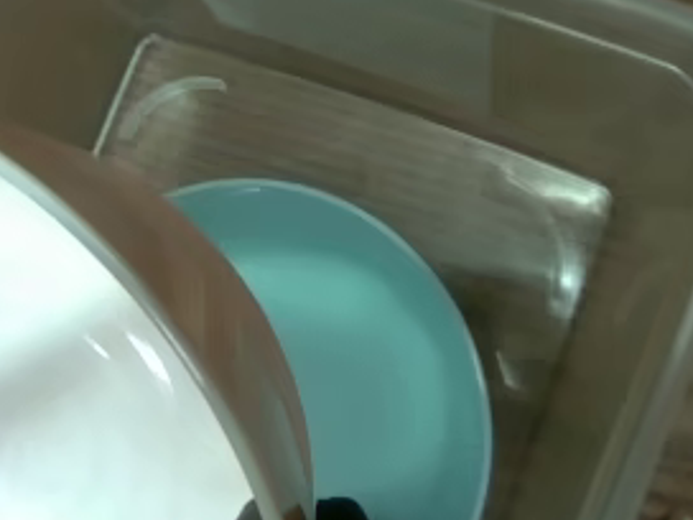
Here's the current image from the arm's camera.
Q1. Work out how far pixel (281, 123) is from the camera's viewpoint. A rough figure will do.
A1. 10 in

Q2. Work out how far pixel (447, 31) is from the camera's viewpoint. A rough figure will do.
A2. 7 in

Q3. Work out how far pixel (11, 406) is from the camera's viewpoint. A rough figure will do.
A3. 5 in

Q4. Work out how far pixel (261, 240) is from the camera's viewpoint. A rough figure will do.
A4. 8 in

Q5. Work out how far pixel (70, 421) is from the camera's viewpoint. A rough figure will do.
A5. 5 in

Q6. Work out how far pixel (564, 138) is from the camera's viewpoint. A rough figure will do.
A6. 9 in

